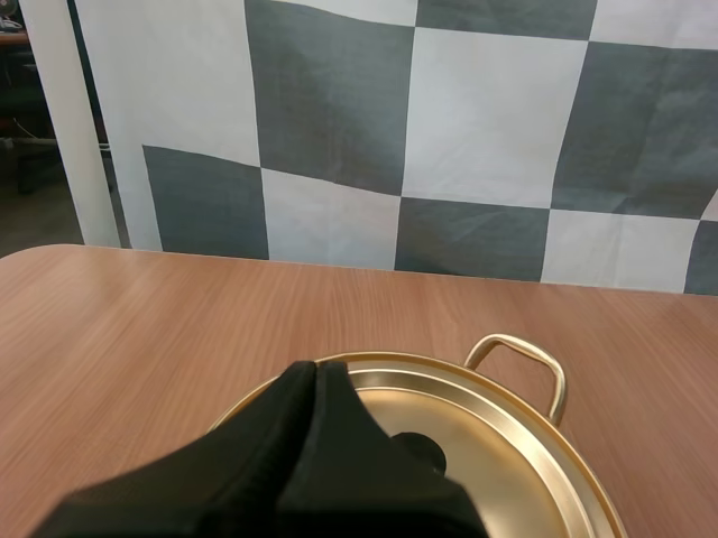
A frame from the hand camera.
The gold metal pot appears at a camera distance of 19.7 cm.
